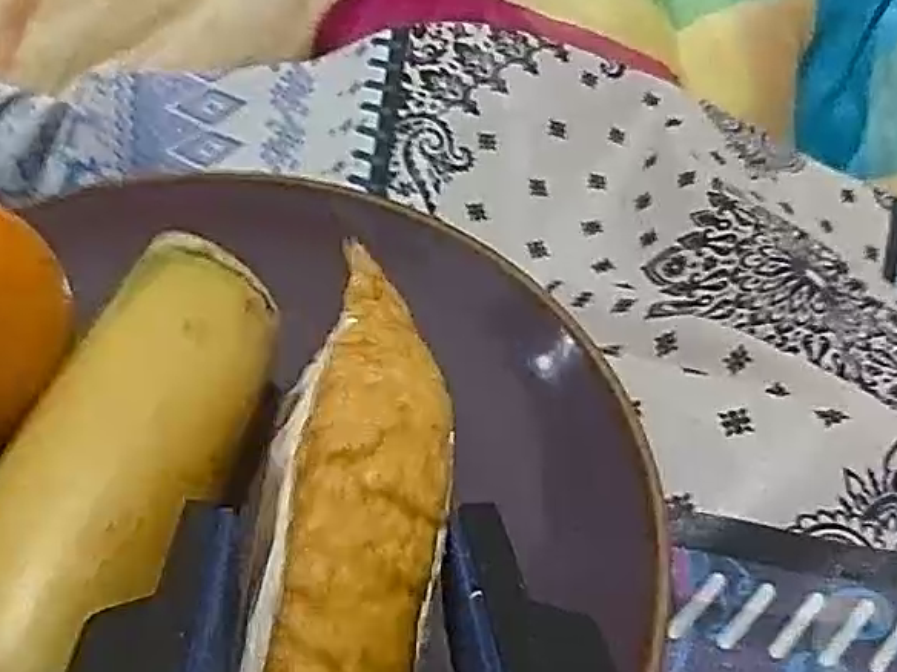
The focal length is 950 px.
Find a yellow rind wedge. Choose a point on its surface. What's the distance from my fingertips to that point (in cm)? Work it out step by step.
Where the fingertips would meet: at (339, 567), depth ~ 12.9 cm
Yellow rind wedge: at (360, 594), depth ~ 10.4 cm
Forward = object depth - fingertip depth = 10.4 - 12.9 = -2.5 cm
Right of the fingertips ~ 0.2 cm
Down from the fingertips ~ -0.4 cm
Straight-line distance = sqrt(forward**2 + right**2 + down**2) = sqrt((-2.5)**2 + 0.2**2 + (-0.4)**2) = 2.5 cm
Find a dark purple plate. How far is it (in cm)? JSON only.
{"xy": [544, 395], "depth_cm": 17.5}
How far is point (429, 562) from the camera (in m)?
0.111
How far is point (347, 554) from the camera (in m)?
0.106
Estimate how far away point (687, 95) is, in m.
0.329
